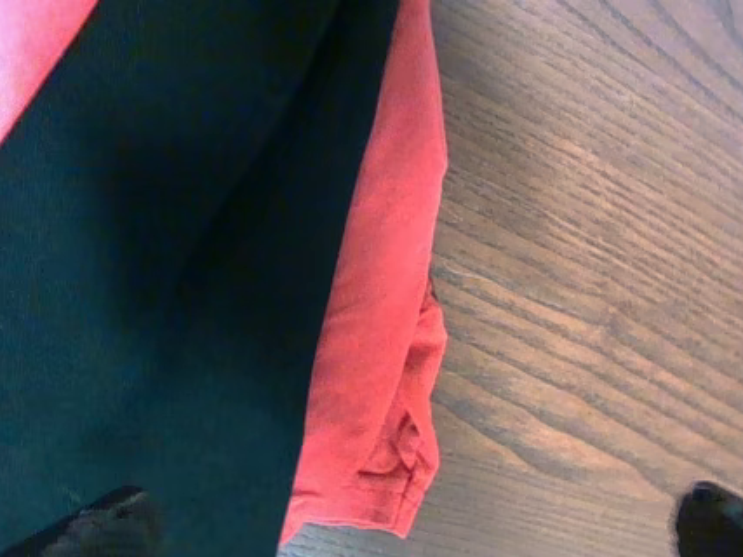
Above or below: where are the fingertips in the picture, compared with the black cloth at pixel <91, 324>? below
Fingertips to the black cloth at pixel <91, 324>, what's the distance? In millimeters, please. 118
